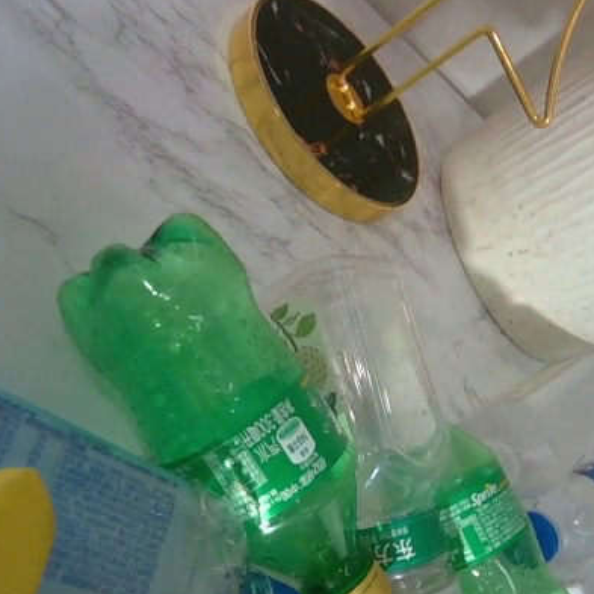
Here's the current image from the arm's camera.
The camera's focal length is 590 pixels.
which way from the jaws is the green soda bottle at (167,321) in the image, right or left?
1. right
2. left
2
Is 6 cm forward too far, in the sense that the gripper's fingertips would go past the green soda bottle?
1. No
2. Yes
1
